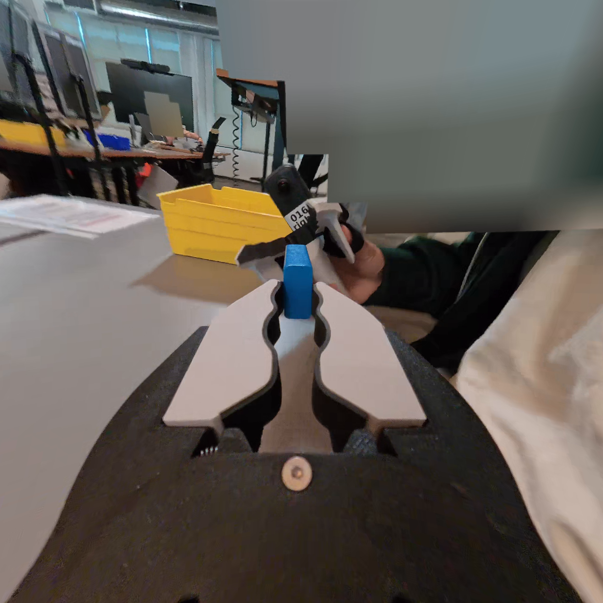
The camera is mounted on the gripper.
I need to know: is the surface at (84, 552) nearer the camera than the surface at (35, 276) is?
yes
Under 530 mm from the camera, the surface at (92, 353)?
yes
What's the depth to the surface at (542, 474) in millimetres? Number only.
174
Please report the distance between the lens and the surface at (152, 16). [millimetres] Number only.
4799
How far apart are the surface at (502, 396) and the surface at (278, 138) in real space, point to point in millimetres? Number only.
1906
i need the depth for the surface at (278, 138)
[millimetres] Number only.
1693
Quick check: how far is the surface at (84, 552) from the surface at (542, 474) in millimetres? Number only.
253
